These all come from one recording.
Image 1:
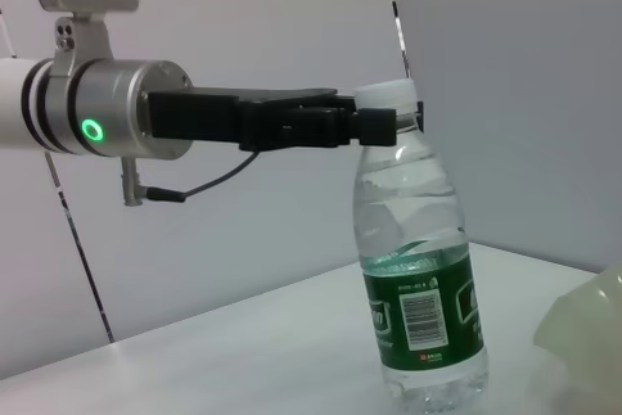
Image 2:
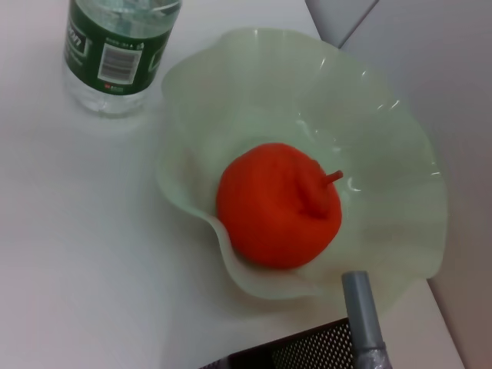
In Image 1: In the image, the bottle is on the right.
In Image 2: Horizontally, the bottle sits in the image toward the left.
